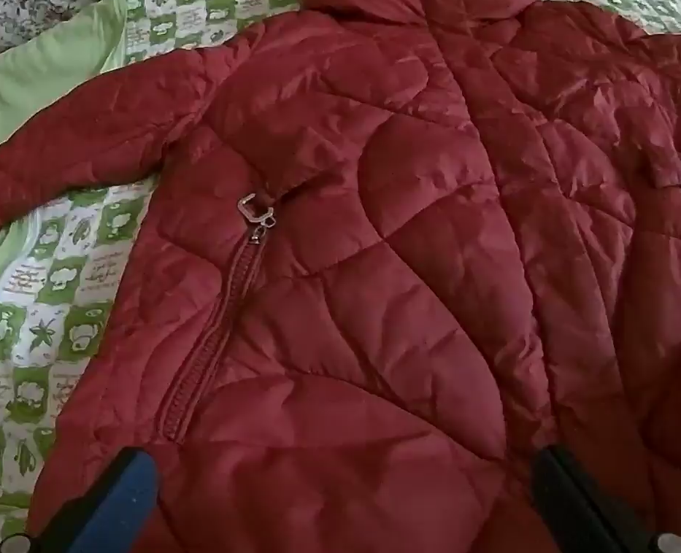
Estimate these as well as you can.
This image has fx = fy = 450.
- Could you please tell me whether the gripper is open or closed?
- The gripper is open.
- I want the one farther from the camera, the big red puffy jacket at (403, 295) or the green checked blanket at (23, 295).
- The green checked blanket.
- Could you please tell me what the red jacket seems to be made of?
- It seems to be made of a smooth, quilted synthetic fabric with soft padding inside.
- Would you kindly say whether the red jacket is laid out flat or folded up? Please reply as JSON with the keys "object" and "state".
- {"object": "red jacket", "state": "laid out flat"}
